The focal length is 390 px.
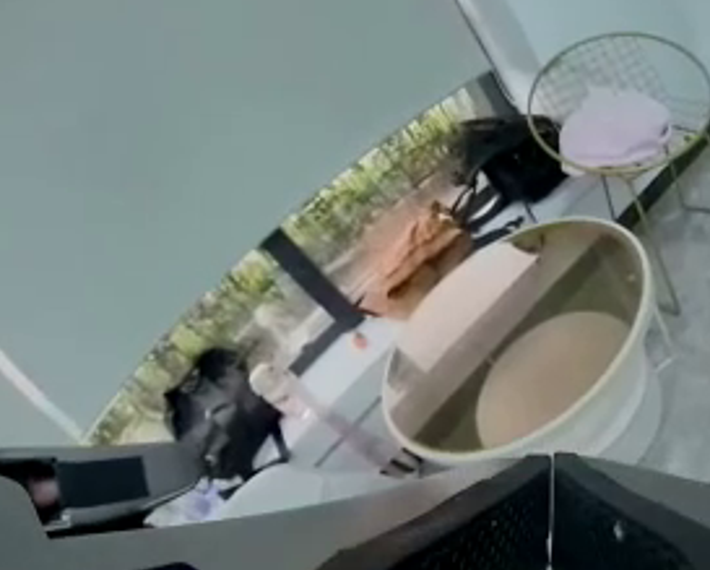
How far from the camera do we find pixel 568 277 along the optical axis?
898 mm

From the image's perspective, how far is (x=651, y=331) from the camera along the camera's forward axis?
856 mm

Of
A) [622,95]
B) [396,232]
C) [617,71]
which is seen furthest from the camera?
[396,232]

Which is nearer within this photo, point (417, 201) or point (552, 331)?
point (552, 331)

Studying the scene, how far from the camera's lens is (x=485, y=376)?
1.00 meters

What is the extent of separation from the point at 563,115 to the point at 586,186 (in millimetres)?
247

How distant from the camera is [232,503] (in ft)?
2.85

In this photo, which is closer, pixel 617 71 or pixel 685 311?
pixel 685 311

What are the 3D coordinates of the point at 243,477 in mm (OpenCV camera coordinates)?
(-336, 514, 1118)

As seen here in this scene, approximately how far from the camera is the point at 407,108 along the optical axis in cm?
115.3

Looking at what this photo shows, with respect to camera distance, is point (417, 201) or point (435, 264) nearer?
point (435, 264)

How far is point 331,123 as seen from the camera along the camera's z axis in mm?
1129

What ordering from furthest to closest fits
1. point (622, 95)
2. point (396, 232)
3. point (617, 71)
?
point (396, 232)
point (617, 71)
point (622, 95)

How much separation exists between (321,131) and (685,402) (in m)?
1.20

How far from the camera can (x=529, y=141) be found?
1.00 metres

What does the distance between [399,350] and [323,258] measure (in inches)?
24.55

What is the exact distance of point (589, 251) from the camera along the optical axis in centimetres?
78.6

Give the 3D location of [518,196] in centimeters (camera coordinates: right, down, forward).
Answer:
(47.1, -27.2, 109.3)

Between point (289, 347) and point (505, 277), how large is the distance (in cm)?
81.6

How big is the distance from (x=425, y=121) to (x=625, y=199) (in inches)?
33.58

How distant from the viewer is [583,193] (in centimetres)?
108.3

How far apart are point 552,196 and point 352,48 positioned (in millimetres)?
746

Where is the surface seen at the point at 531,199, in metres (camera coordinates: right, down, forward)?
(0.508, -0.263, 1.075)
